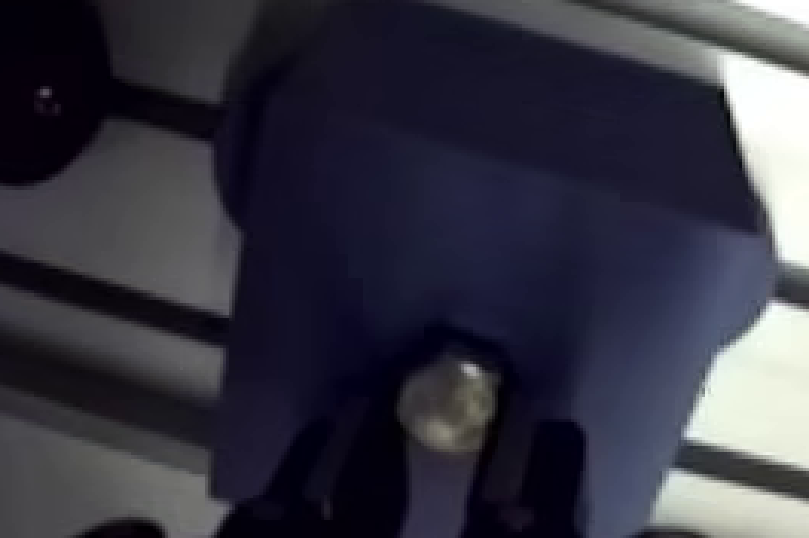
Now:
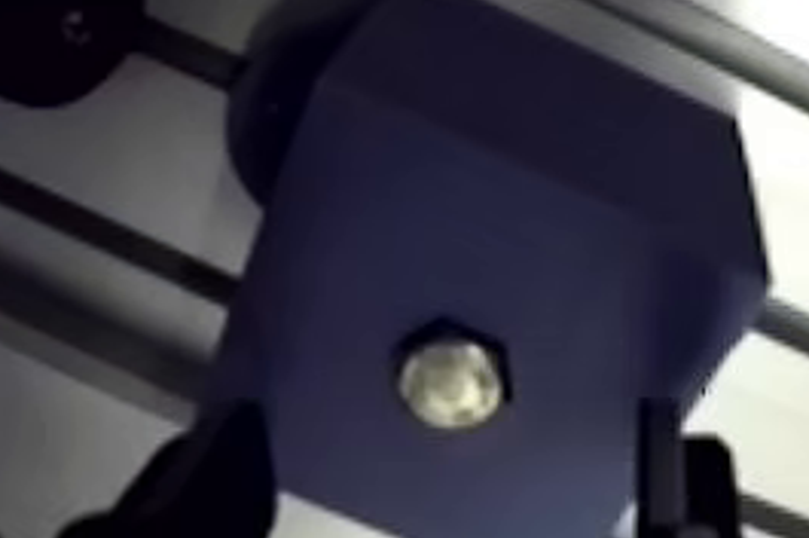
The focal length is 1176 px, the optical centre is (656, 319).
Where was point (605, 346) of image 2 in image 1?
[601, 333]
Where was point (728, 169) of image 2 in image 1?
[715, 138]
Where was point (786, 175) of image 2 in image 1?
[781, 136]
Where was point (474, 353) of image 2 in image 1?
[471, 371]
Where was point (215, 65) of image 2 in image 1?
[194, 118]
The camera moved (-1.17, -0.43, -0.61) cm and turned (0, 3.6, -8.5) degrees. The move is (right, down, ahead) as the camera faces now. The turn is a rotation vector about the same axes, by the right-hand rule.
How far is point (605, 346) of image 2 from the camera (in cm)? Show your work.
In image 1: (601, 333)
Lens distortion: small
With the camera's turn undone = (601, 333) rotated by (0, -3.6, 8.5) degrees = (525, 319)
Parallax in x = 525 - 605 = -80 px
Pixels from centre = 525 - 656 = -131 px
Depth = (focal length * move right - pixels from centre * move ahead) / parallax = (1176 * (-1.17) - (-131) * (-0.61)) / (-80) = (-1375.92 - 79.91) / (-80) = -1455.83 / (-80) = 18.2 cm
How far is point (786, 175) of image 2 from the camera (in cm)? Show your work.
In image 1: (781, 136)
Lens distortion: small
With the camera's turn undone = (781, 136) rotated by (0, -3.6, 8.5) degrees = (732, 152)
Parallax in x = 732 - 786 = -54 px
Pixels from centre = 732 - 656 = 76 px
Depth = (focal length * move right - pixels from centre * move ahead) / parallax = (1176 * (-1.17) - 76 * (-0.61)) / (-54) = (-1375.92 - (-46.36)) / (-54) = -1329.56 / (-54) = 24.6 cm
